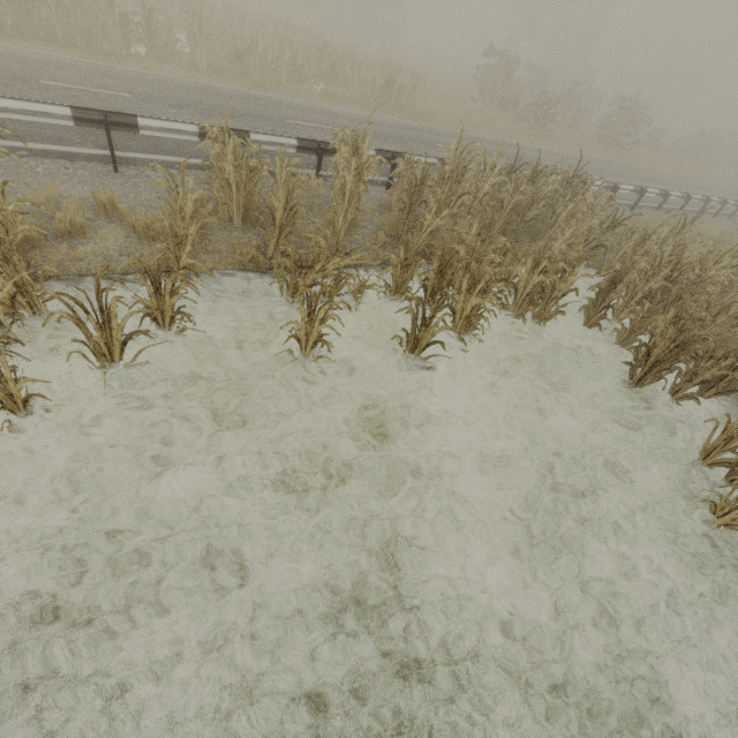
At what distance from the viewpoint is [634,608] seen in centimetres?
416

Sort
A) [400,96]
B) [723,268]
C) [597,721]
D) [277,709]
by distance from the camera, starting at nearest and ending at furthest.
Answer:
[277,709], [597,721], [723,268], [400,96]

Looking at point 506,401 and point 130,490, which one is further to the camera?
point 506,401

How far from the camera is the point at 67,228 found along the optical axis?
519 centimetres

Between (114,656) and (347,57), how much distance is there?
24.4m

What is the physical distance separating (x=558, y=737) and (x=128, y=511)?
454 cm

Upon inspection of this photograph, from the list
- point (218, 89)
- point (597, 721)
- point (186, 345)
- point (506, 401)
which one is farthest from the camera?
point (218, 89)

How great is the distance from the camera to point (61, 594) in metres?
3.17

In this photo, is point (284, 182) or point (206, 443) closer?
point (206, 443)

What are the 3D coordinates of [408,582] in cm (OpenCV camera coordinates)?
(42, 227, 392)

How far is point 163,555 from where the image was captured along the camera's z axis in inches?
140

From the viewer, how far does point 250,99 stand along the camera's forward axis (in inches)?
478

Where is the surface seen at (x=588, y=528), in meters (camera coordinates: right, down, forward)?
(2.84, 2.06, 4.77)

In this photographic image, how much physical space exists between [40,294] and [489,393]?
642cm

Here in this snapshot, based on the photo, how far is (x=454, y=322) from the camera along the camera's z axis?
20.8ft

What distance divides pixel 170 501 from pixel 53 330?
2.93m

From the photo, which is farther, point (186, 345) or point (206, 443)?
point (186, 345)

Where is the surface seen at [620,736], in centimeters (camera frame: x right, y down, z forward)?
(230, 335, 336)

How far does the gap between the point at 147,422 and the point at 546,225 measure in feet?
32.9

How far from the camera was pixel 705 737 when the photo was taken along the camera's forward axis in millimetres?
3441

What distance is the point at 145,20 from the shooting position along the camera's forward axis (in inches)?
518

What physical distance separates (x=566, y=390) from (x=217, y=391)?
5.85 metres

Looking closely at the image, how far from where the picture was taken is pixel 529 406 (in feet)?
20.3
